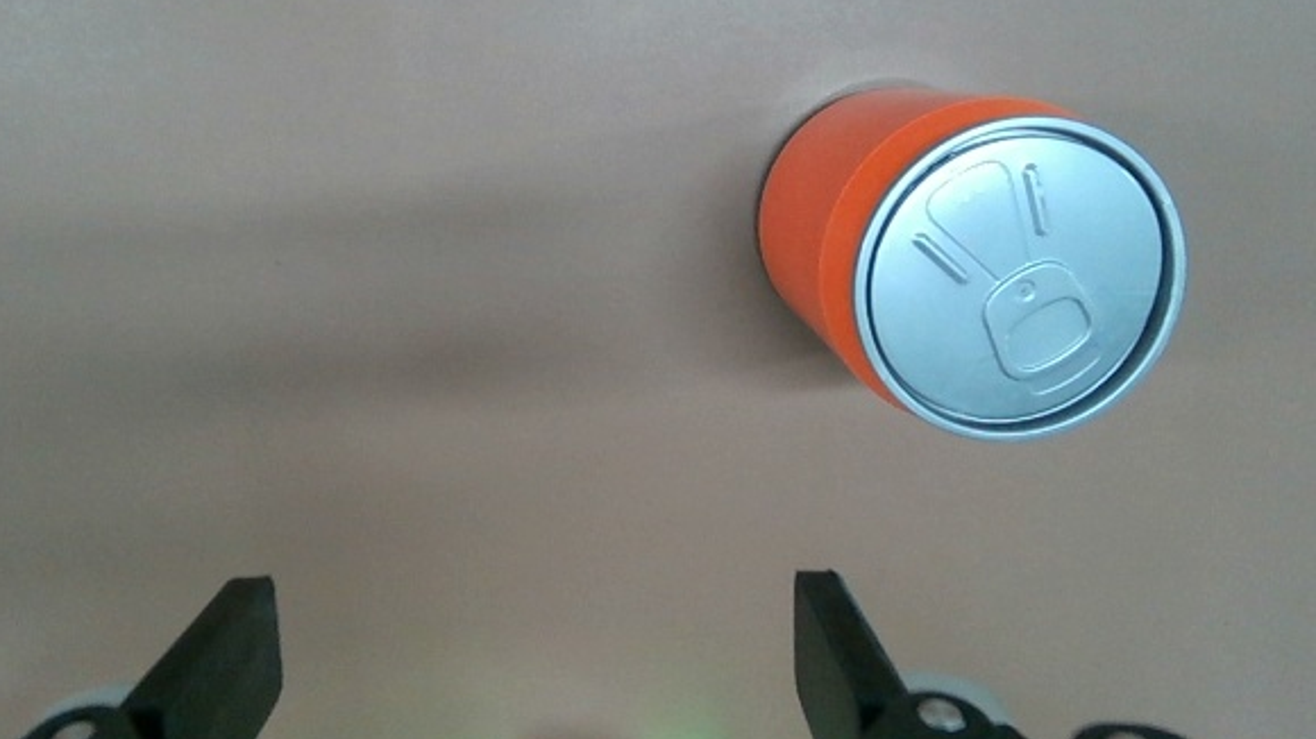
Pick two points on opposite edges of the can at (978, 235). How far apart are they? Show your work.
Real size ≈ 16.4 cm
Endpoints: (894, 404), (1045, 102)
Size in the image = sqrt((1045 - 894)^2 + (404 - 102)^2) = 338 px
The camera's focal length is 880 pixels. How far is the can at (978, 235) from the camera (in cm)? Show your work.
Distance = focal length * real size / size in the image = 880 * 16.4 / 338 = 42.7 cm
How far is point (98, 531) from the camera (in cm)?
68.3
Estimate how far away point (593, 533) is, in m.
0.684
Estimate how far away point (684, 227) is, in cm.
62.9
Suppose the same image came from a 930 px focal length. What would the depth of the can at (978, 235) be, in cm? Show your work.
Distance = focal length * real size / size in the image = 930 * 16.4 / 338 = 45.1 cm
